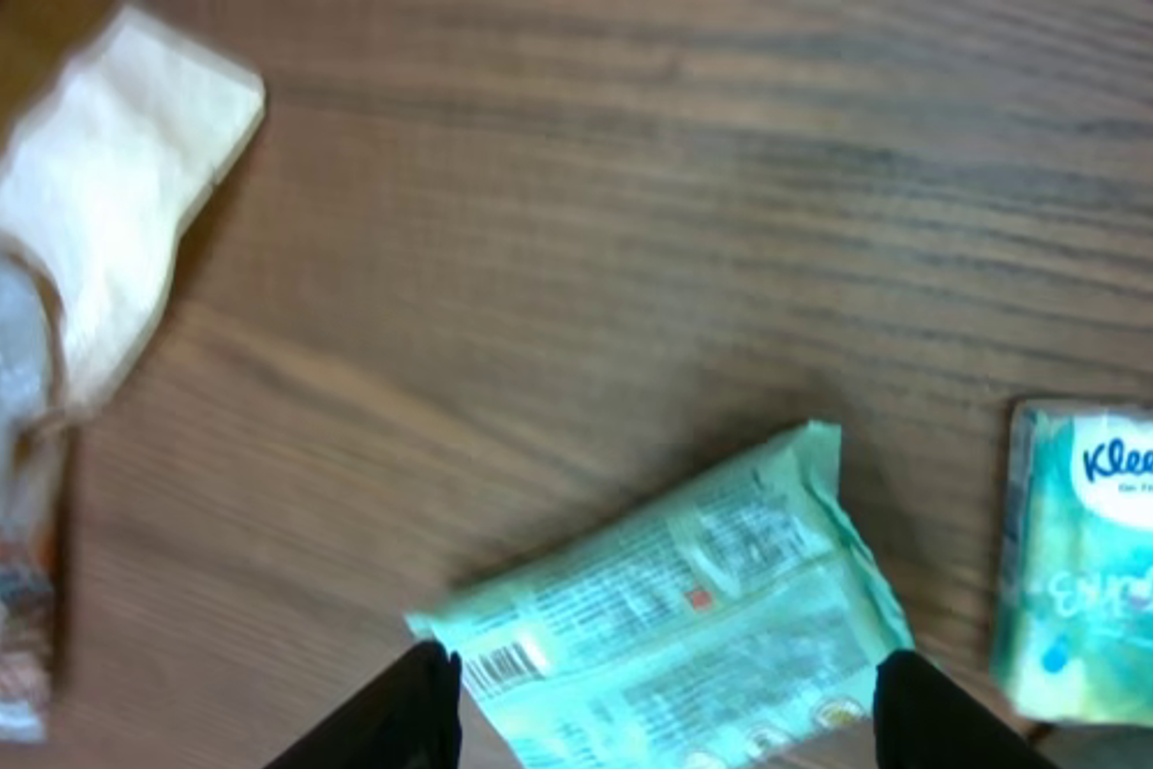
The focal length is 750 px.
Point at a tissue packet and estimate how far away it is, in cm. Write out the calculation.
Location: (1137, 483)
Opposite edges: (1117, 722), (1146, 412)
Apparent size = sqrt((1146 - 1117)^2 + (722 - 412)^2) = 311 px
True size: about 7.4 cm
Depth = focal length * true size / apparent size = 750 * 7.4 / 311 = 17.8 cm
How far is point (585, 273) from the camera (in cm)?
20.0
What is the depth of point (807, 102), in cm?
18.4
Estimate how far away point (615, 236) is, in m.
0.20
